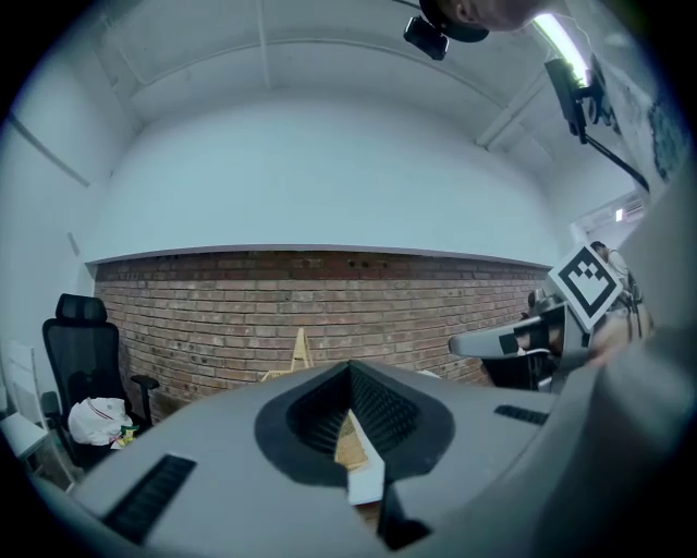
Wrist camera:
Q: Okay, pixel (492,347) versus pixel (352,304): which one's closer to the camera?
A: Pixel (492,347).
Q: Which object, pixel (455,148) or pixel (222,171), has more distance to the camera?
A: Pixel (455,148).
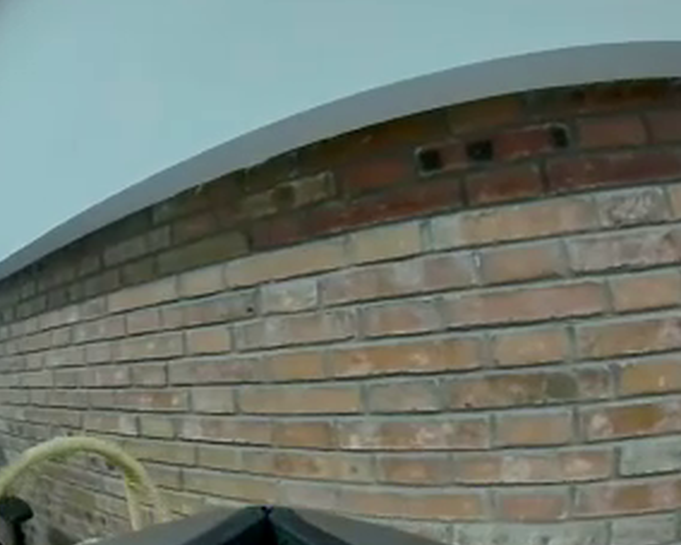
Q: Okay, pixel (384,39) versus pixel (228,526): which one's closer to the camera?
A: Pixel (228,526).
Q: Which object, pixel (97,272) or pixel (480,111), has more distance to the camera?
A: Pixel (97,272).
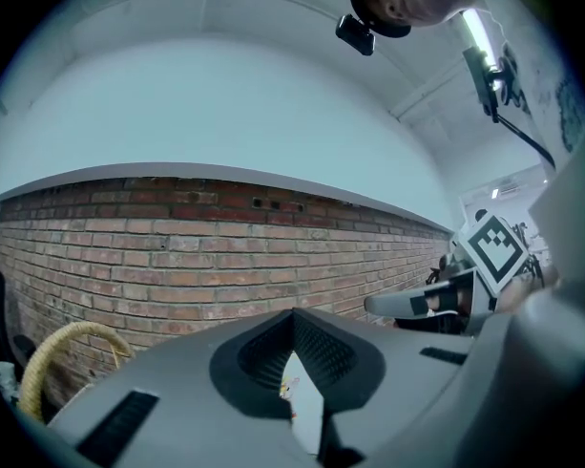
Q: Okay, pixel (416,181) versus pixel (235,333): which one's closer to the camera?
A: Pixel (235,333).
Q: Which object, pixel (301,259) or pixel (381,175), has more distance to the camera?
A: Pixel (381,175).
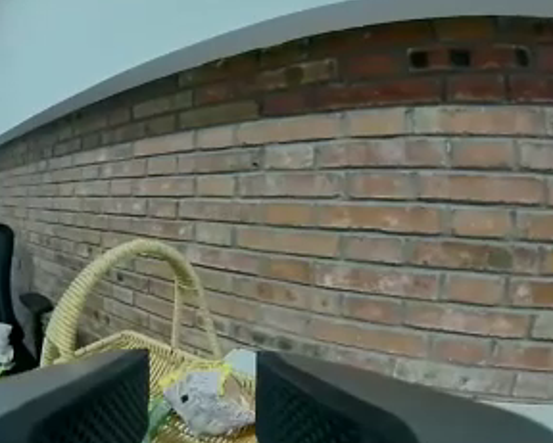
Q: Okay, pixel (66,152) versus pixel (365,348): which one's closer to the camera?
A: Pixel (365,348).
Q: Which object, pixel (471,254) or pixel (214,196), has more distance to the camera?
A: Pixel (214,196).
